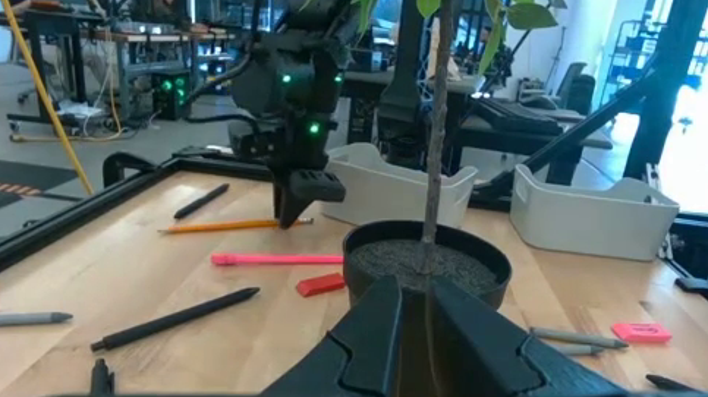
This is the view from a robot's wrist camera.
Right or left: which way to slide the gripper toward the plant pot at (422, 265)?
right
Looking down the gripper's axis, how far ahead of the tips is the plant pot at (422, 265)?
Roughly 21.9 cm ahead of the tips.
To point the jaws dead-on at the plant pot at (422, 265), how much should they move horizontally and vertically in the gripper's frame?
It's 2.6 cm right and 9.7 cm down in the gripper's frame.
